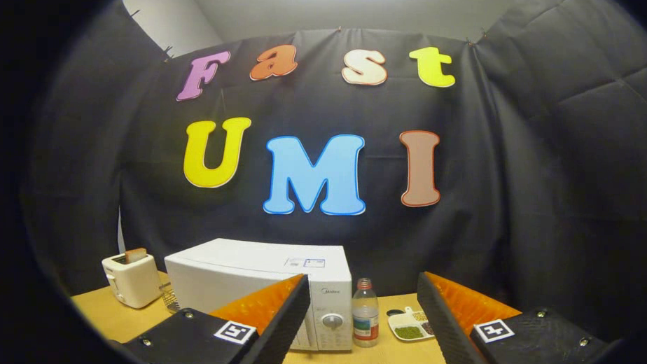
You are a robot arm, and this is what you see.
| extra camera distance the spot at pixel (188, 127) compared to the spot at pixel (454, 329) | 82.5 centimeters. |
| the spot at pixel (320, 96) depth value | 83.4 centimeters. |
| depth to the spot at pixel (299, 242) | 76.0 centimeters. |
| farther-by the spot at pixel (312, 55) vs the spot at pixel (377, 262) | 16.1 centimeters. |
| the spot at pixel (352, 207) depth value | 75.0 centimeters. |
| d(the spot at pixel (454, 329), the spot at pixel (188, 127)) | 112.8 centimeters. |
